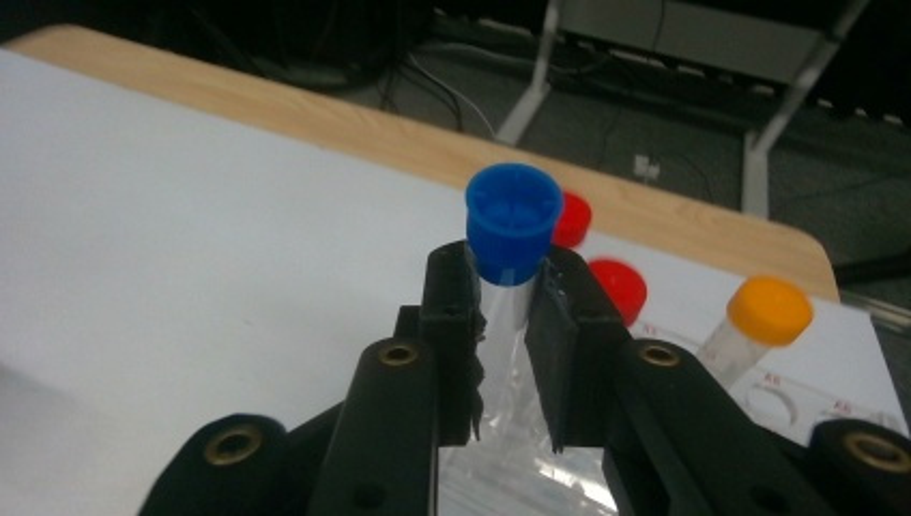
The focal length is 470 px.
Suppose a robot must pull the orange-capped tube, not push it, so it lines up with the image centre. Which side of the orange-capped tube should the gripper hold, right or left?
left

If the orange-capped tube were pushed toward the right edge of the photo, would it get horizontally farther from the blue cap located at [514, 220]?
yes

